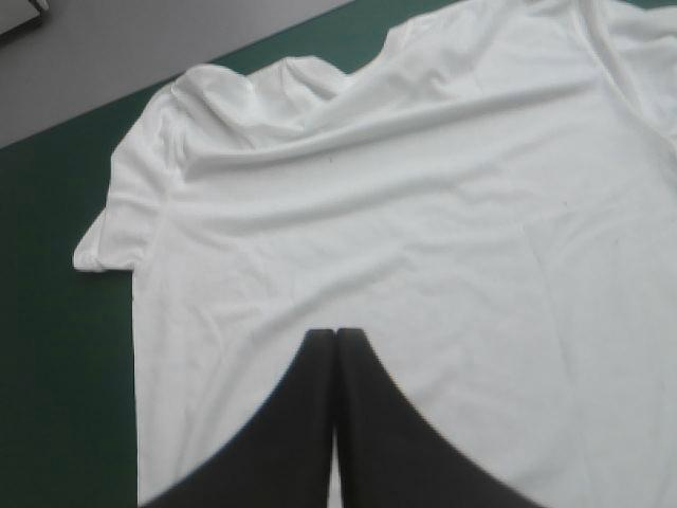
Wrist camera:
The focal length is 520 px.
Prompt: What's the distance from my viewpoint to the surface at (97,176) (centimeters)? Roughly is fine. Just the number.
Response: 58

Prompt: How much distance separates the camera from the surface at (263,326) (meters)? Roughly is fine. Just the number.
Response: 0.48

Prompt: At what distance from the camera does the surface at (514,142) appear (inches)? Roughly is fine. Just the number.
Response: 20

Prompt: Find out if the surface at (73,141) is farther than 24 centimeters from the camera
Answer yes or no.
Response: yes

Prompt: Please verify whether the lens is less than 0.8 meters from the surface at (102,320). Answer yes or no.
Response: yes

